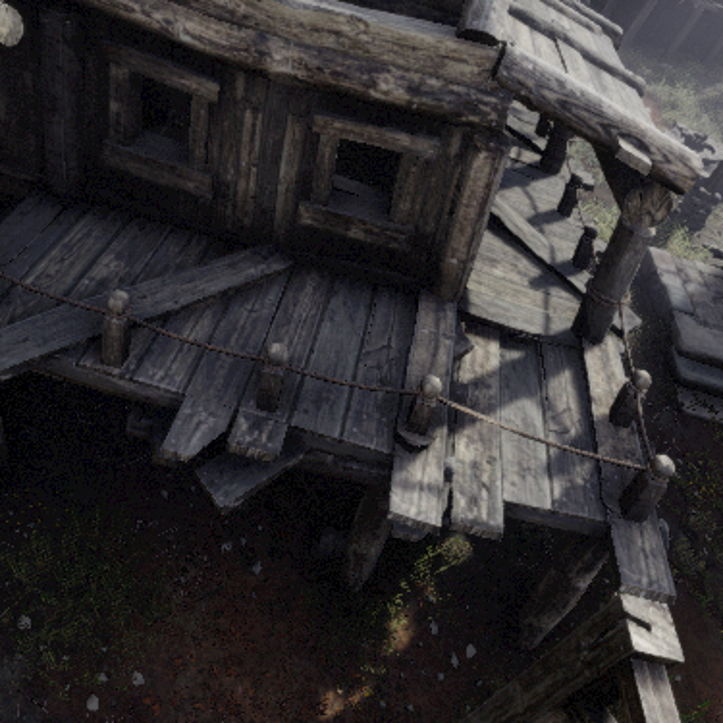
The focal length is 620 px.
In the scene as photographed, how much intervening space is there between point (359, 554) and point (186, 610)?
207cm

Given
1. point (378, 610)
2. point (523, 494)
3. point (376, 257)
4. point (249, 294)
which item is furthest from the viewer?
point (378, 610)

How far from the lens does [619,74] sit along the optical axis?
767 cm

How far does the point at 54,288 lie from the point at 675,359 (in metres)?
11.4

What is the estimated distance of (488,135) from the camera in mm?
6121

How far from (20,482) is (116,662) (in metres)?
2.44

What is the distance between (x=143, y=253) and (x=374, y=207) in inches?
109

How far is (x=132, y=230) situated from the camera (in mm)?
7188

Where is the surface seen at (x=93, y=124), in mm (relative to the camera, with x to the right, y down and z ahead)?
(-3096, -2737, 6688)

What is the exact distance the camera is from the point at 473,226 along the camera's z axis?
22.3ft

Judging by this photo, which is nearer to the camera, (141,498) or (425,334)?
(425,334)

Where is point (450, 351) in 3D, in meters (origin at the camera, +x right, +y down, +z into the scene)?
(1.01, -0.15, 7.16)

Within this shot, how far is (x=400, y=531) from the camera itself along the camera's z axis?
5986 millimetres

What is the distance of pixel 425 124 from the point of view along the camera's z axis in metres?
6.20

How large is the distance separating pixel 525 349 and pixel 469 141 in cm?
287

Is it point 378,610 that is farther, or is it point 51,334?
point 378,610

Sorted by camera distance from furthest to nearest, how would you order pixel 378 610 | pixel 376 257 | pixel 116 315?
pixel 378 610
pixel 376 257
pixel 116 315

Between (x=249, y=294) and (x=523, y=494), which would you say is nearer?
(x=523, y=494)

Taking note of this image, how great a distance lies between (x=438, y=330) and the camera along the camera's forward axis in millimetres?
7294

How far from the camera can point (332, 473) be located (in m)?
6.46

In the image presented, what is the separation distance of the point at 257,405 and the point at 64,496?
137 inches

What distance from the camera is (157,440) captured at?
6131mm

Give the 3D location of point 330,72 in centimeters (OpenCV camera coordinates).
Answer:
(-31, -291, 580)
